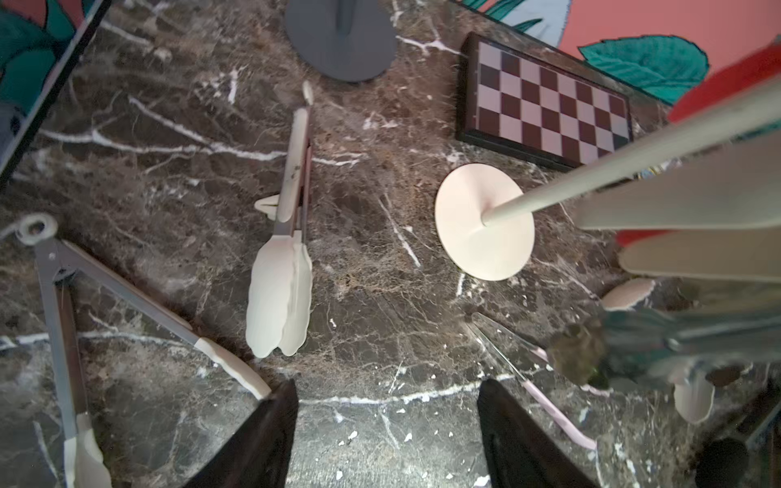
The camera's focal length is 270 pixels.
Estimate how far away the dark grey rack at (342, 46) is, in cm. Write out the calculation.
Physical span ≈ 13.5 cm
Edge pixels: (289, 41), (396, 41)
Span in the image = 396 − 289 = 107 px
Depth = focal length × physical span ÷ span in the image = 270 × 13.5 ÷ 107 = 34.1 cm
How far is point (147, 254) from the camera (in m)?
0.24
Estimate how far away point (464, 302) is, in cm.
31.1
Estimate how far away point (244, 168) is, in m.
0.28
